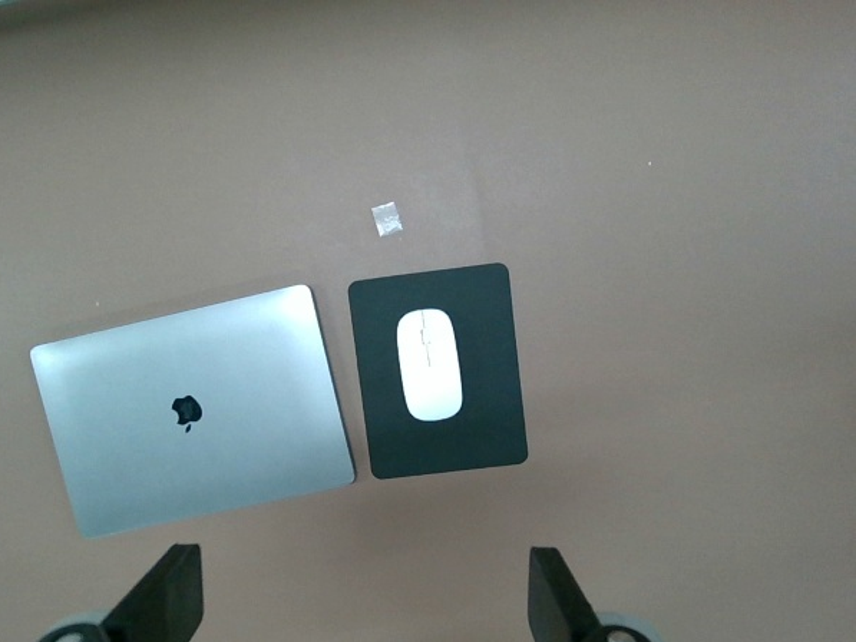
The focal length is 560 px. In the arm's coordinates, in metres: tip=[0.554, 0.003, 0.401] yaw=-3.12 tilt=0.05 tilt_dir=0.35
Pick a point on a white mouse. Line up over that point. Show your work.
White mouse: pixel (428, 350)
Going straight down, the gripper lands at: (412, 368)
Error right in the picture ≈ 0.015 m
Error up in the picture ≈ 0.019 m
Picture right, in the arm's axes = (cos(yaw), sin(yaw)) = (cos(-3.12), sin(-3.12)) = (-1.000, -0.022)
Picture up, in the arm's axes = (-sin(yaw), cos(yaw)) = (0.022, -1.000)
Move = error right × picture right + error up × picture up = 0.015 × (-1.000, -0.022) + 0.019 × (0.022, -1.000) = (-0.015, -0.019) m
Goal = tip + move = (0.554, 0.003) + (-0.015, -0.019) = (0.539, -0.016) m
Length of the move = √((-0.015)² + (-0.019)²) = 0.024 m
Lined up already (within 0.02 m)? 0.024 ≥ 0.02, so no
